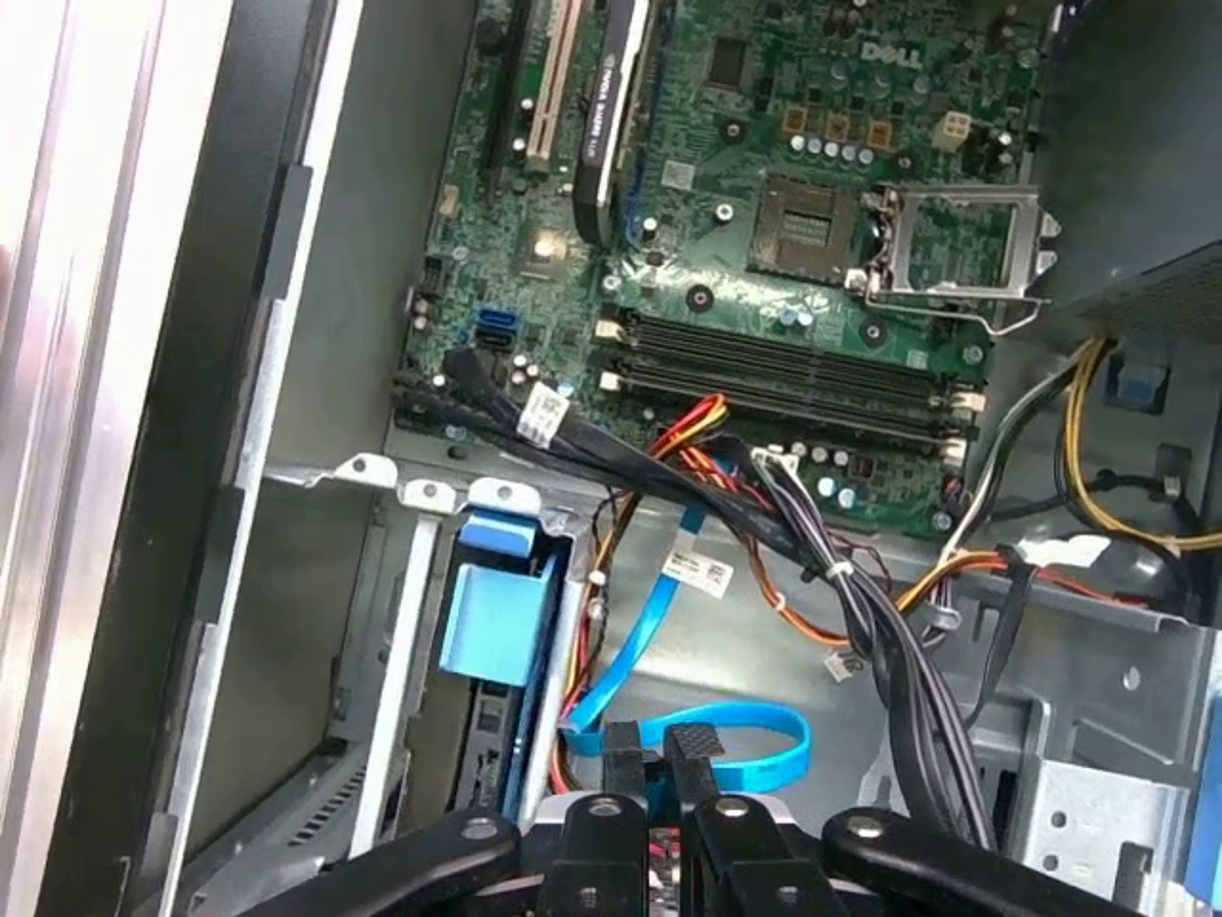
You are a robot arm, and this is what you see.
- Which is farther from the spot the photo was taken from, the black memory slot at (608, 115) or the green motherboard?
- the green motherboard
